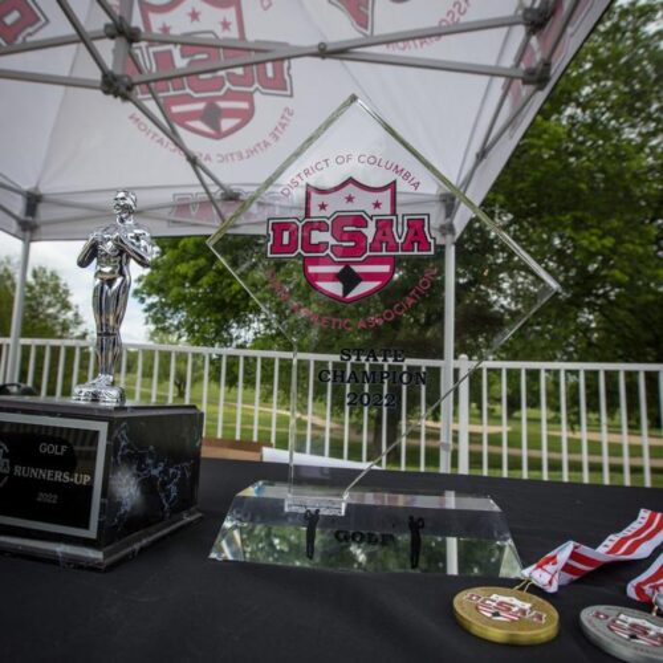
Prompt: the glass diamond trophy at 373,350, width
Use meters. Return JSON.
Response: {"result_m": 0.226}

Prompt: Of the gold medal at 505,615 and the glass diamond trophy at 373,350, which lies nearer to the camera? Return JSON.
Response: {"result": "gold medal"}

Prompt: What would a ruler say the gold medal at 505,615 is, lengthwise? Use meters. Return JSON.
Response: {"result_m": 0.054}

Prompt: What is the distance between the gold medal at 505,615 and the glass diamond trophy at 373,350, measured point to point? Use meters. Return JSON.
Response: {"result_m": 0.190}

